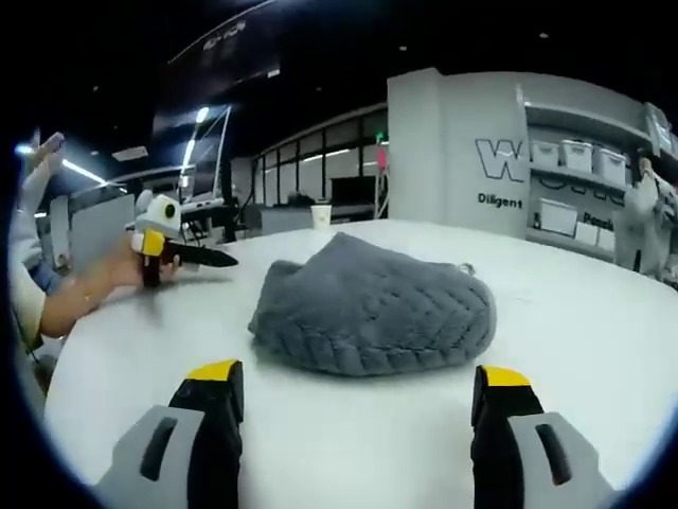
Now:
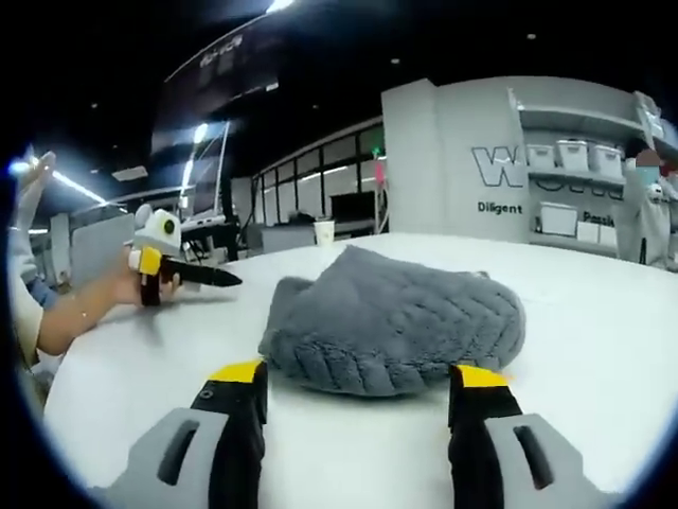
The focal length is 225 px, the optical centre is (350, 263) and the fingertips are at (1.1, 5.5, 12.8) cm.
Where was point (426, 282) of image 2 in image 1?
[404, 273]
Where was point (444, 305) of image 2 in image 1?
[417, 296]
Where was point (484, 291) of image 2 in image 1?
[458, 285]
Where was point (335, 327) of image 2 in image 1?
[316, 309]
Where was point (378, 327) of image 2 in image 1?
[354, 312]
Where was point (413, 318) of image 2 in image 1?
[387, 306]
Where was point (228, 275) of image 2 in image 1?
[225, 256]
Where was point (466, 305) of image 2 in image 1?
[439, 298]
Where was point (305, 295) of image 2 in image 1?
[293, 278]
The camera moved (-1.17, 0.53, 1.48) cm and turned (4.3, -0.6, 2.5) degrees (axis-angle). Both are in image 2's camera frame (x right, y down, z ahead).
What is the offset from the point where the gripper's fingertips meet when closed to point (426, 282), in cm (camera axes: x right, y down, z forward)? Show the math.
Same point in image 1: (404, 273)
Lens distortion: too large to triangulate
Estimated depth ≈ 17.4 cm
Right of the camera ≈ 6.1 cm
Down from the camera ≈ 1.5 cm
Offset = (right, down, depth) - fingertips = (6.1, 1.5, 17.4) - (1.1, 5.5, 12.8) = (5.0, -4.0, 4.6) cm
Between the fingers? no
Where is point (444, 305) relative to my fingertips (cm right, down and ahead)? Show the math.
Same point in image 1: (417, 296)
Lens distortion: too large to triangulate
Estimated depth ≈ 14.3 cm
Right of the camera ≈ 6.4 cm
Down from the camera ≈ 2.9 cm
Offset = (right, down, depth) - fingertips = (6.4, 2.9, 14.3) - (1.1, 5.5, 12.8) = (5.3, -2.6, 1.5) cm
Between the fingers? no
